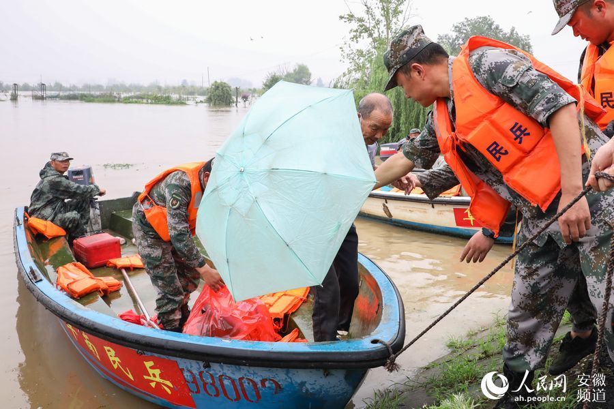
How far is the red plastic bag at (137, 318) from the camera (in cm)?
381.6
